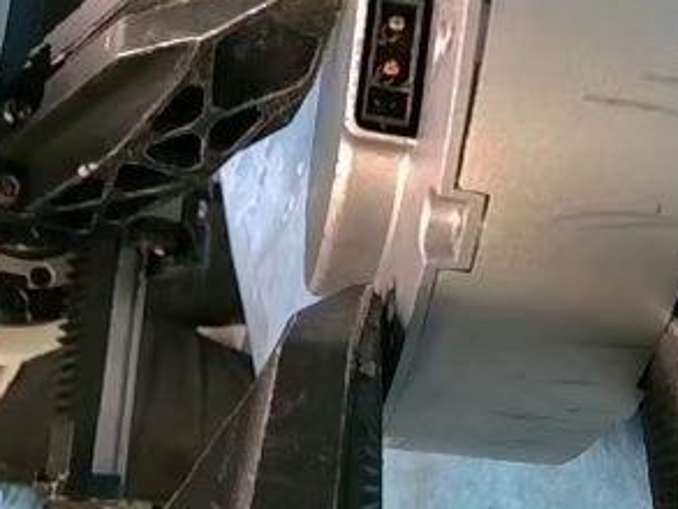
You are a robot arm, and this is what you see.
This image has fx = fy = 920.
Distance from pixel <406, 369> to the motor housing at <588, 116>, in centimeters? around 3.0 cm
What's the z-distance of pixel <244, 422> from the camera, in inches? around 3.0 in
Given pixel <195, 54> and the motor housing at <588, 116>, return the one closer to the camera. the motor housing at <588, 116>
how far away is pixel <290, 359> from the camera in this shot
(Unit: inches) around 3.2 in
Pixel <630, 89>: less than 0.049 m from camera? no
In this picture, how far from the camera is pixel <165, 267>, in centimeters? around 16.7 cm
